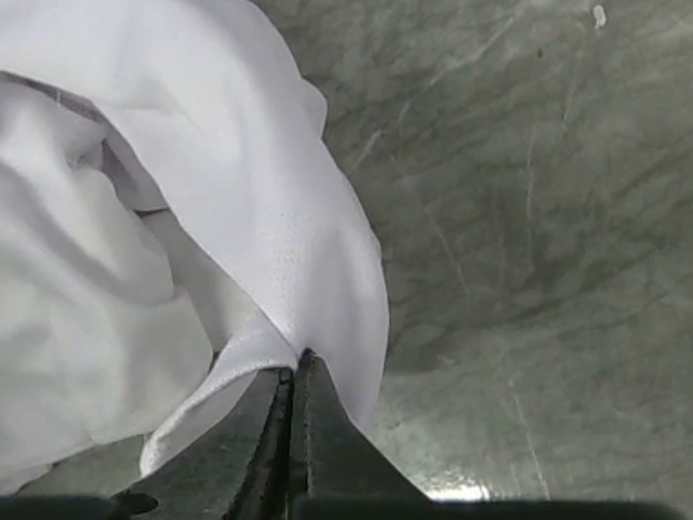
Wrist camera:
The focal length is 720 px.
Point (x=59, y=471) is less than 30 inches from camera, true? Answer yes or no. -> yes
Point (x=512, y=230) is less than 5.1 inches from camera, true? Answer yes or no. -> no
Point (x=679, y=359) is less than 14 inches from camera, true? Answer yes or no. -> yes
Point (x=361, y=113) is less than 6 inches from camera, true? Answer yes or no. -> no
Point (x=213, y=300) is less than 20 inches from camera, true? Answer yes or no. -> yes
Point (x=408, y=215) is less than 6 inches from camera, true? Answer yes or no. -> no
